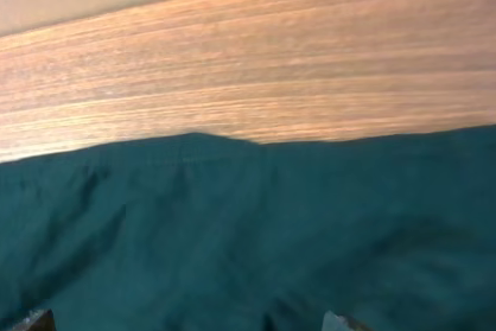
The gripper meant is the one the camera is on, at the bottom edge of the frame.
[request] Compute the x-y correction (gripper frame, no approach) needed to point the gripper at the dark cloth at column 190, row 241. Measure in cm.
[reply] left: 0.6 centimeters and down: 6.7 centimeters
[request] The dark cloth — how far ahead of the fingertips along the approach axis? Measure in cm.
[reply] 14.7 centimeters
